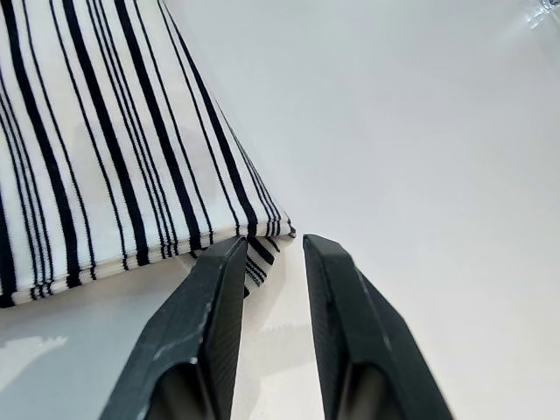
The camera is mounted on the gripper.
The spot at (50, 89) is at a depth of 112mm.
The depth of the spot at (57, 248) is 101mm.
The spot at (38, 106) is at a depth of 110mm.
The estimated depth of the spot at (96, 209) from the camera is 107mm.
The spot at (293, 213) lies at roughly 128mm from the camera.
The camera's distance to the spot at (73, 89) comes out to 115mm.
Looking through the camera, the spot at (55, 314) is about 101mm away.
